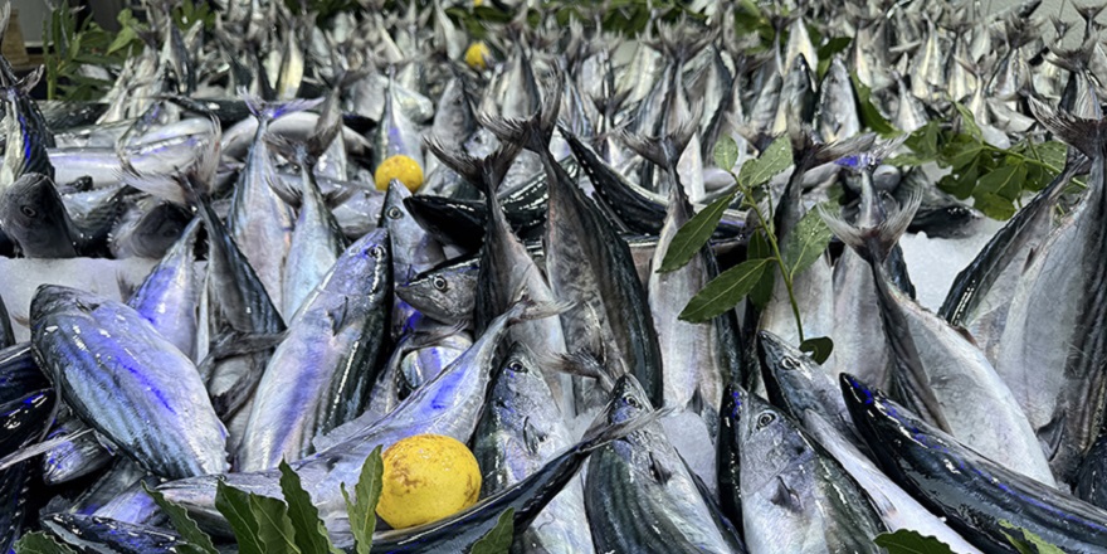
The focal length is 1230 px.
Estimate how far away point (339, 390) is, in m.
0.980
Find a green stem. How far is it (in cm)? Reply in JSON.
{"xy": [775, 252], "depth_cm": 106.2}
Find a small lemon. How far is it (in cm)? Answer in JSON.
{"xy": [427, 480], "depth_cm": 80.6}
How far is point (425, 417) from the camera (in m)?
0.913
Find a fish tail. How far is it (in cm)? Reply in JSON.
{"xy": [876, 233], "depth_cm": 96.5}
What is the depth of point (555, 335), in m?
1.025
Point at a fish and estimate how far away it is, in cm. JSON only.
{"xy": [942, 361], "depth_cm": 94.4}
